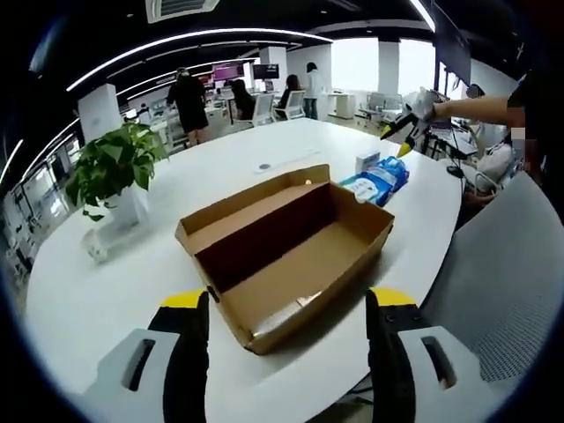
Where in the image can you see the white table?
[107,282]

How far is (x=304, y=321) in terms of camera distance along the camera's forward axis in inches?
8.54

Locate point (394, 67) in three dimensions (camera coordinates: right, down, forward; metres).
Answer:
(2.773, -3.738, 3.194)

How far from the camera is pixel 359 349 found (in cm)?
19.8

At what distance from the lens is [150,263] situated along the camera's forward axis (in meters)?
0.33

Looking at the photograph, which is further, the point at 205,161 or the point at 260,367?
the point at 205,161

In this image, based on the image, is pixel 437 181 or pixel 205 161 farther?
pixel 205 161

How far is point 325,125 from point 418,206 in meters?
0.86

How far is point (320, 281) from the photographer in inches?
11.59

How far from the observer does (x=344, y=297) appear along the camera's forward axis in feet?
0.89

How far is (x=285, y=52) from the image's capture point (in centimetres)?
485.9

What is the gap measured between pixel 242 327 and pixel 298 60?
24.381ft

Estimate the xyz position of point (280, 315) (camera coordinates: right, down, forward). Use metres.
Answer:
(-0.011, 0.145, 0.229)

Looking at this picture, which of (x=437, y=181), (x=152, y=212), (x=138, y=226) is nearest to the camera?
(x=138, y=226)

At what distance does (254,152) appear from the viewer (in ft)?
2.51

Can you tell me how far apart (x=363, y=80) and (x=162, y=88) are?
20.823 ft

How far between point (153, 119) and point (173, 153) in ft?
8.94

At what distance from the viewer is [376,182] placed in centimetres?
47.0
